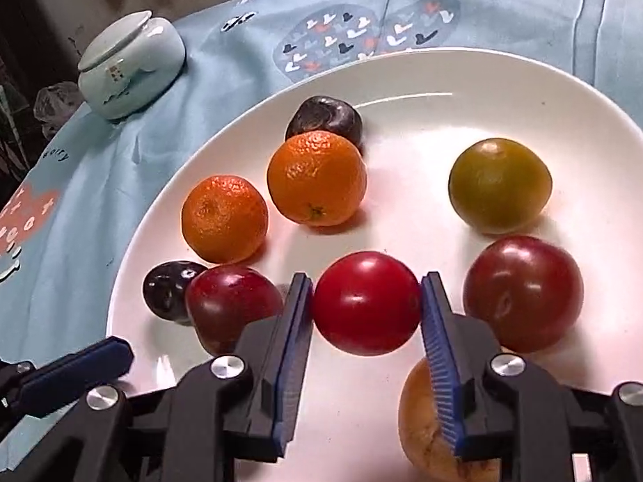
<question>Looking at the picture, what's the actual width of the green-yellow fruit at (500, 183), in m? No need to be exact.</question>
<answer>0.04 meters</answer>
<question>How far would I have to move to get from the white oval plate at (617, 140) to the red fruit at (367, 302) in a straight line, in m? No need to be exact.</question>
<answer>0.13 meters</answer>
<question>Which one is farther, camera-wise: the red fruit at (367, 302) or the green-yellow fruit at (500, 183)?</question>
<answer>The green-yellow fruit</answer>
